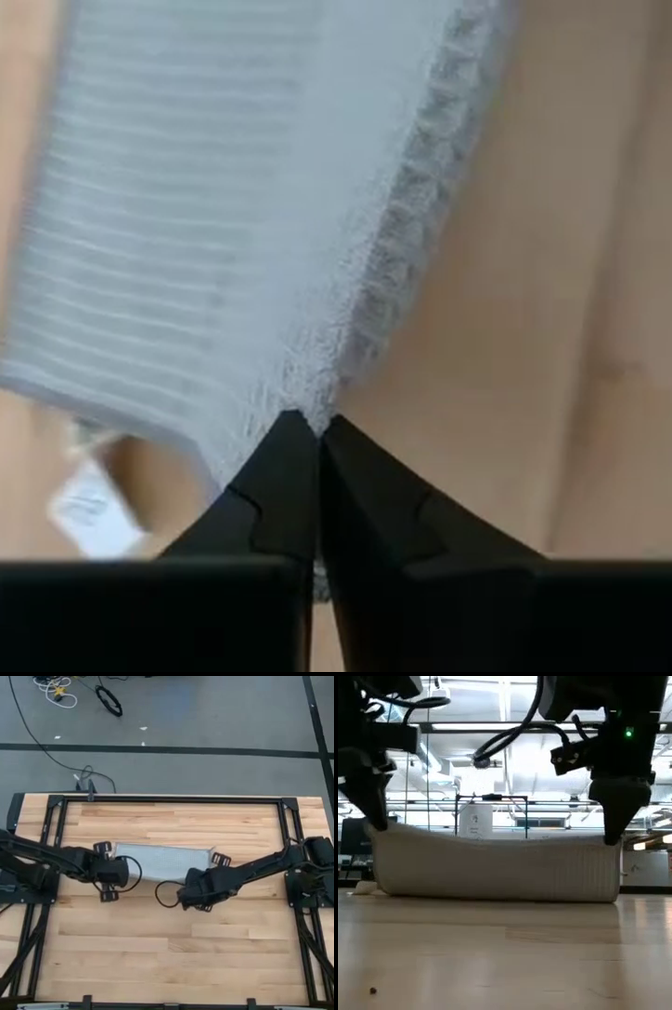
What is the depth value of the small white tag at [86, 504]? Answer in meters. Somewhere near 0.216 m.
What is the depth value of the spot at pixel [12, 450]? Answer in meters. Somewhere near 0.226 m.
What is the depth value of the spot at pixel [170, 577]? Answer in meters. Somewhere near 0.035 m.
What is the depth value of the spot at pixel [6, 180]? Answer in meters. Somewhere near 0.224 m.
